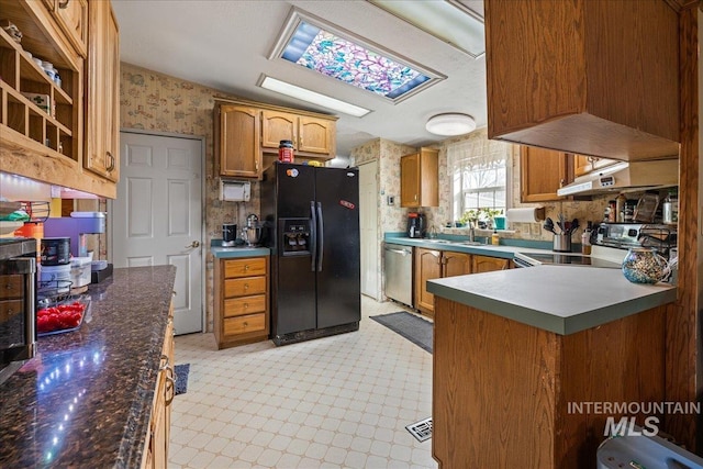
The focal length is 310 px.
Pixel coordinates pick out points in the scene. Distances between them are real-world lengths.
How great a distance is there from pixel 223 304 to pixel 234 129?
176 cm

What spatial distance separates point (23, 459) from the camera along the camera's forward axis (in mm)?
459

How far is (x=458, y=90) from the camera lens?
2873mm

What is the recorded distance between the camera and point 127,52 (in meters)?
2.84

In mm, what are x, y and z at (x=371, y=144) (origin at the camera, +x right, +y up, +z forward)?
(312, 1383, 4773)

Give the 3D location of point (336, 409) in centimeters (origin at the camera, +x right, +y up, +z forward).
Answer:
(-10, -112, 199)

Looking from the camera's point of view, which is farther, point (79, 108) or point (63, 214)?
point (63, 214)

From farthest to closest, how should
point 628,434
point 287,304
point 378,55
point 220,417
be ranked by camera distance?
1. point 287,304
2. point 378,55
3. point 220,417
4. point 628,434

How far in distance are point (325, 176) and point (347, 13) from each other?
144 centimetres

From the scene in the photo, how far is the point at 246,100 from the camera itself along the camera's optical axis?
331 centimetres

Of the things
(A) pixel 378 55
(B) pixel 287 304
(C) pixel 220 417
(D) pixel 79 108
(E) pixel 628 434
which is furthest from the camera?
(B) pixel 287 304

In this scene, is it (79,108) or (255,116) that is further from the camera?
(255,116)

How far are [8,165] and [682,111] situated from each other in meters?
2.13

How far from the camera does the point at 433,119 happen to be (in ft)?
10.5

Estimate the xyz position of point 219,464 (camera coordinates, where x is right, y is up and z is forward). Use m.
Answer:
(-0.66, -1.14, 1.54)

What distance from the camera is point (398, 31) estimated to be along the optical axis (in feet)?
7.06

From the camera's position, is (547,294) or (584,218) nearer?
(547,294)

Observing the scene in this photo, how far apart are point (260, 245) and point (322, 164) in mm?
1288

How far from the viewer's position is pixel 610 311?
0.94 m

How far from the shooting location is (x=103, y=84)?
1377 mm

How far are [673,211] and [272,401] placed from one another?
260 centimetres

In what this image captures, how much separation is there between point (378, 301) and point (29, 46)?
4.20m

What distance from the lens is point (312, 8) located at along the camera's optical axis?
6.61ft
